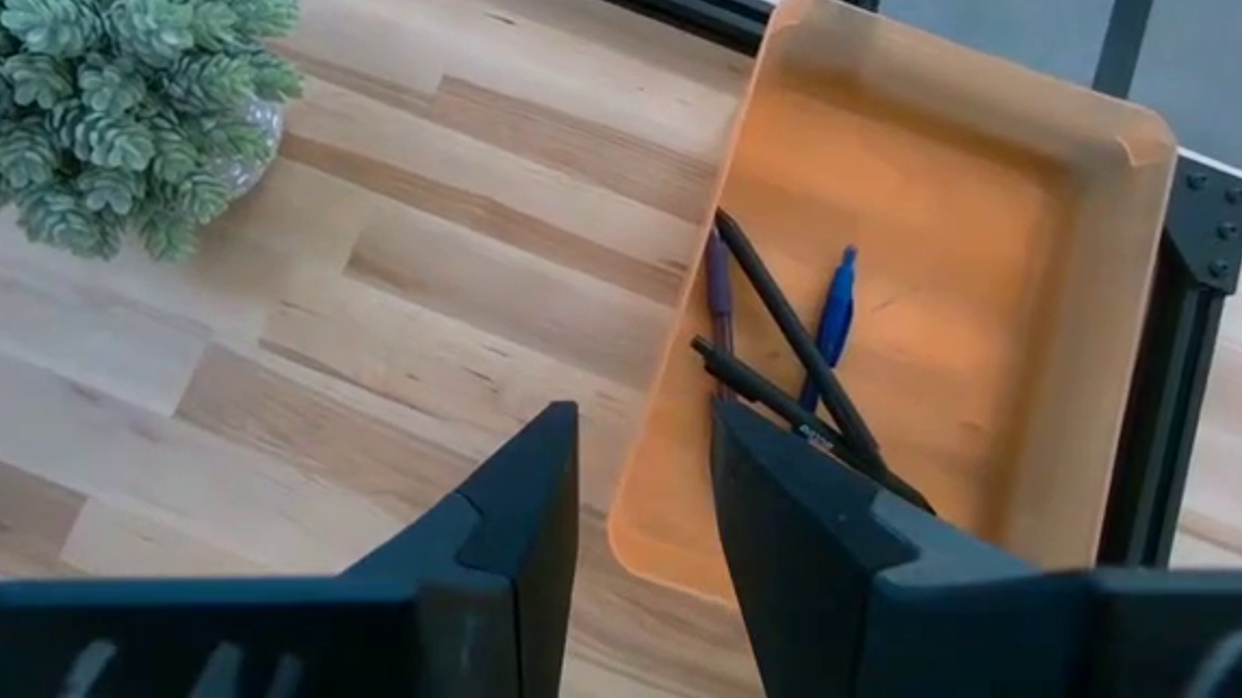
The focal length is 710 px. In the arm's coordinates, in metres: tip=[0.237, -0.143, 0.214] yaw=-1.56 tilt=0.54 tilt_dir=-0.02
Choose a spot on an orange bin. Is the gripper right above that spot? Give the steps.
Orange bin: pixel (922, 289)
Spot straight below the gripper: (606, 436)
Gap right in the picture ≈ 0.161 m
Gap up in the picture ≈ 0.073 m
Picture right, in the arm's axes = (cos(yaw), sin(yaw)) = (cos(-1.56), sin(-1.56)) = (0.011, -1.000)
Picture up, in the arm's axes = (-sin(yaw), cos(yaw)) = (1.000, 0.011)
Move = gap right * picture right + gap up * picture up = 0.161 * (0.011, -1.000) + 0.073 * (1.000, 0.011) = (0.075, -0.160) m
Goal = tip + move = (0.237, -0.143) + (0.075, -0.160) = (0.312, -0.303) m
Distance to move = sqrt(0.075^2 + (-0.160)^2) = 0.177 m
Lined up (within 0.02 m)? 0.177 >= 0.02, so no
